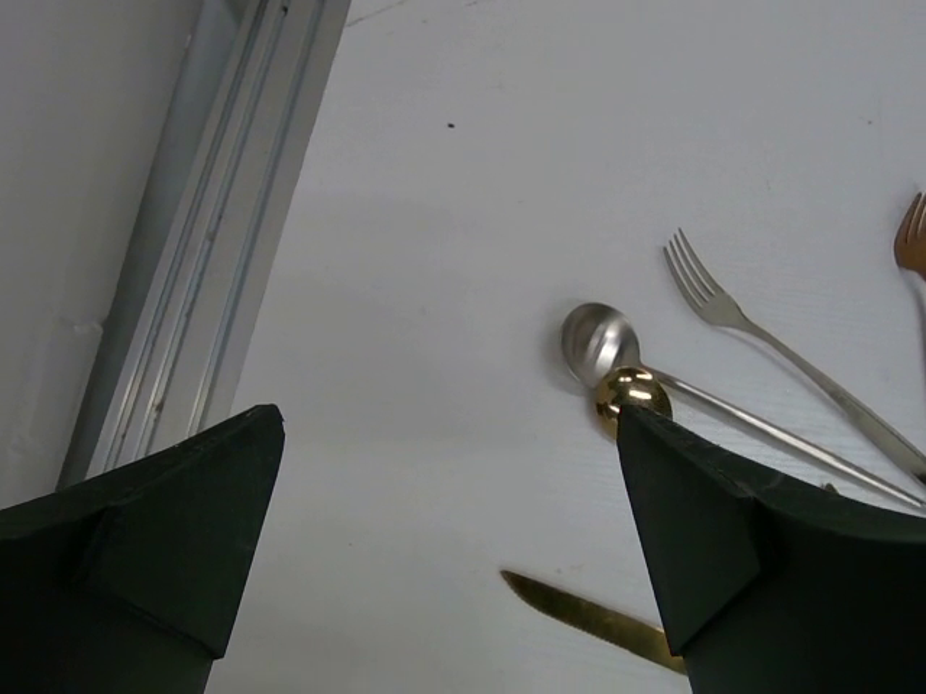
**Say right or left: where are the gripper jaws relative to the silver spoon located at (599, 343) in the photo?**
left

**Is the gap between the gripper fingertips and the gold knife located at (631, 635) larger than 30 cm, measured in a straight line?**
no

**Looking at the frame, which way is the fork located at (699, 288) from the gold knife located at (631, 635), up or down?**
up

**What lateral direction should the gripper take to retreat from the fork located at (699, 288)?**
left

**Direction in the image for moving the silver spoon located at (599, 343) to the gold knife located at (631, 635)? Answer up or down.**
down

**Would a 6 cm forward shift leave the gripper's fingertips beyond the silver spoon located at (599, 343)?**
no

